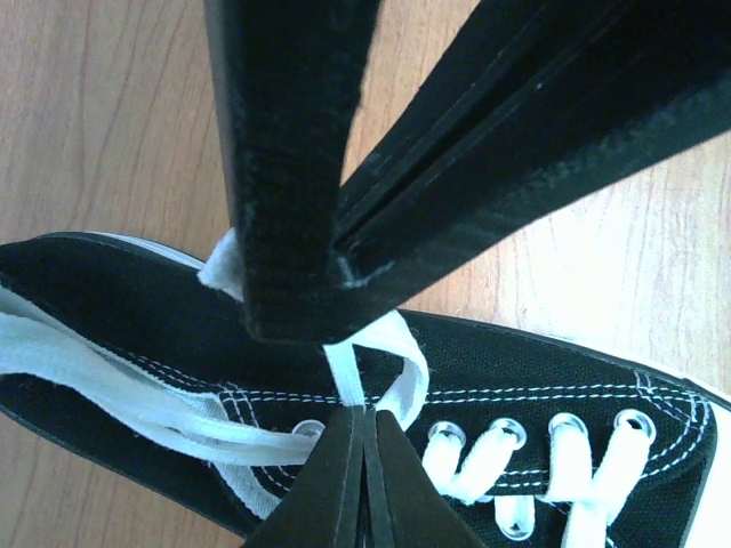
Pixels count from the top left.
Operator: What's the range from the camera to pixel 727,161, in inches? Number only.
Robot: 6.7
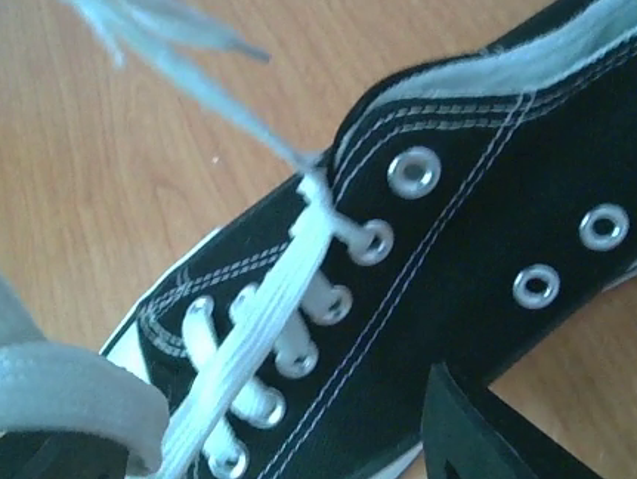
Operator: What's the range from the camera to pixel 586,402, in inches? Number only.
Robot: 5.9
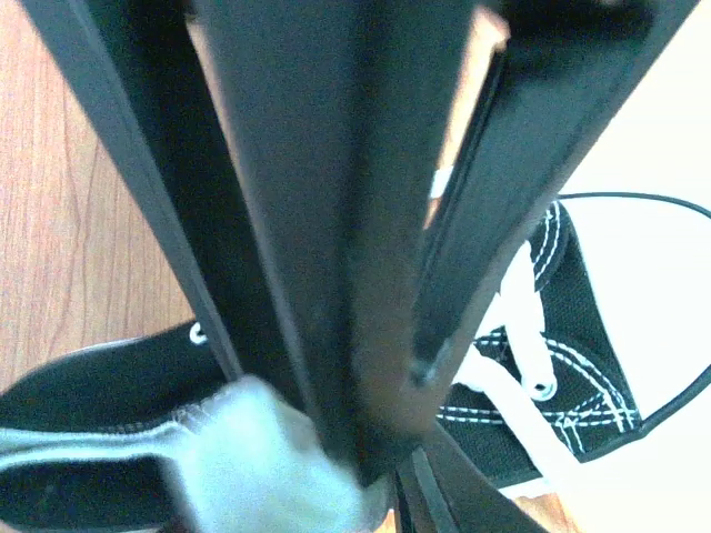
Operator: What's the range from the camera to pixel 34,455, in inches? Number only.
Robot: 4.7
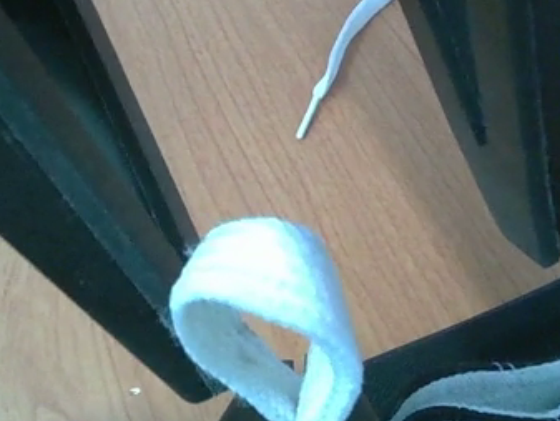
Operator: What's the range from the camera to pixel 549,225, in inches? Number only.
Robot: 3.0
